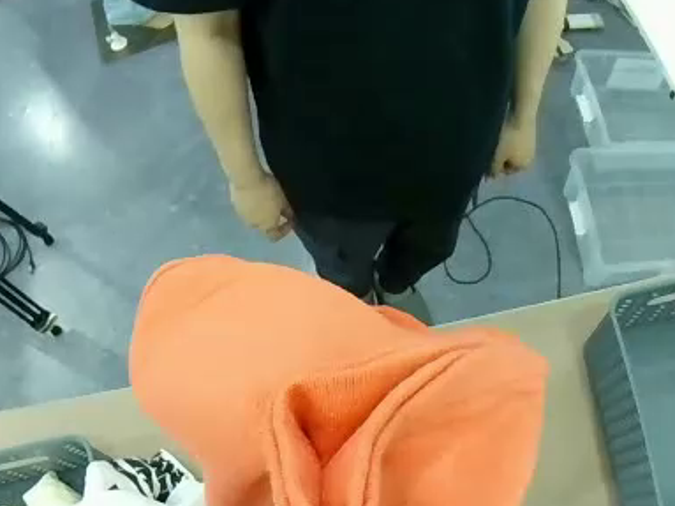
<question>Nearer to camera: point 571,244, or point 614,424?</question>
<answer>point 614,424</answer>
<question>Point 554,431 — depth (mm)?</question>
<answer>676</answer>
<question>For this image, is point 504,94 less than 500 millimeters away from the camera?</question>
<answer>no</answer>
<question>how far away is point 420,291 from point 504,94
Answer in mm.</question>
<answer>970</answer>
